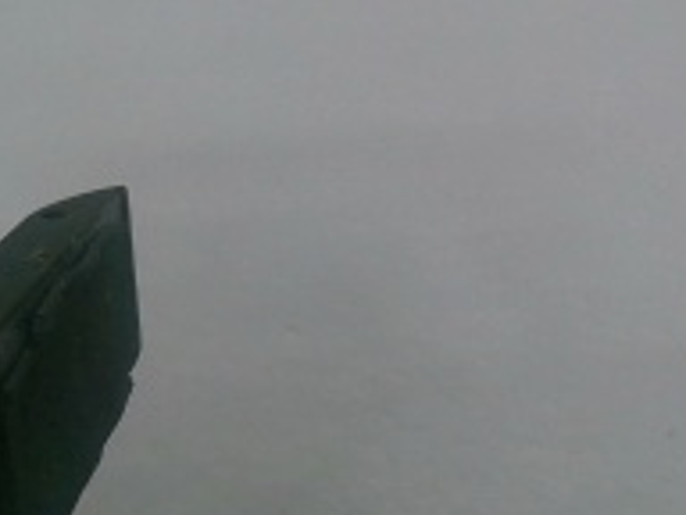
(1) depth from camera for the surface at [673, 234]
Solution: Around 6.7 inches.
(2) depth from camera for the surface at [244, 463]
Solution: Around 5.4 inches.
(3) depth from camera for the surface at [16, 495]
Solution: Around 2.6 inches.
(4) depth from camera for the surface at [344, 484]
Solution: Around 5.3 inches.
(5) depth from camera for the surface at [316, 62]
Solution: Around 7.5 inches.
